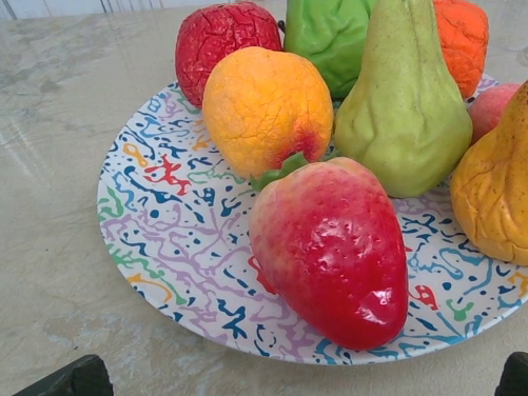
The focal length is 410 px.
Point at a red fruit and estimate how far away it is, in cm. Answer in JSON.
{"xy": [216, 30], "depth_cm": 21.8}
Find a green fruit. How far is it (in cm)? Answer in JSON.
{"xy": [404, 124], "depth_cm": 17.6}
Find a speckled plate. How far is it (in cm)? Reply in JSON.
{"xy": [172, 205], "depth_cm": 21.8}
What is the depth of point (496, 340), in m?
0.17
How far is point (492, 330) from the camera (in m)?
0.17
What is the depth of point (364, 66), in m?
0.18
